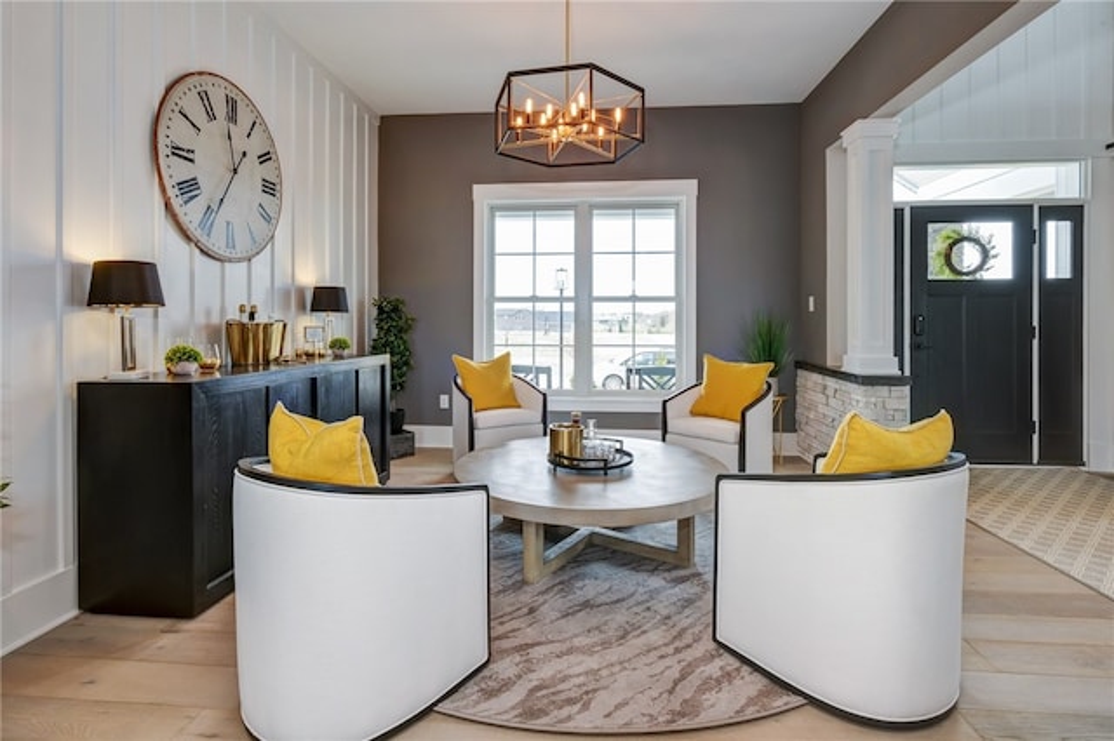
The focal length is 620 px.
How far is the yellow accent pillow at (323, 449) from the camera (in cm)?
165.0
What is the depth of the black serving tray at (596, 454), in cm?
287.6
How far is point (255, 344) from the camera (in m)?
3.43
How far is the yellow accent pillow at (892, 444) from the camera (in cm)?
176.8
